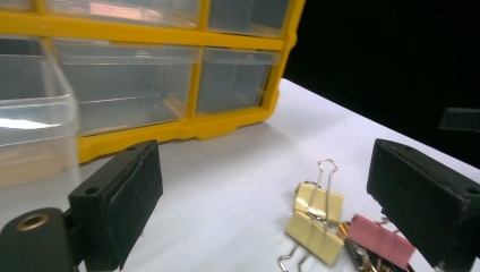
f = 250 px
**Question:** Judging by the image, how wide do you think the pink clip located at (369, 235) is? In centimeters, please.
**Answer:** 1.9

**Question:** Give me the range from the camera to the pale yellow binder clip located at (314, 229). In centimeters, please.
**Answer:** 18.6

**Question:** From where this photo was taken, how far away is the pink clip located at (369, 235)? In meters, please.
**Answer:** 0.181

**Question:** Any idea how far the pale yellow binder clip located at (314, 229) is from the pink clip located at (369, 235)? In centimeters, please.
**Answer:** 4.0

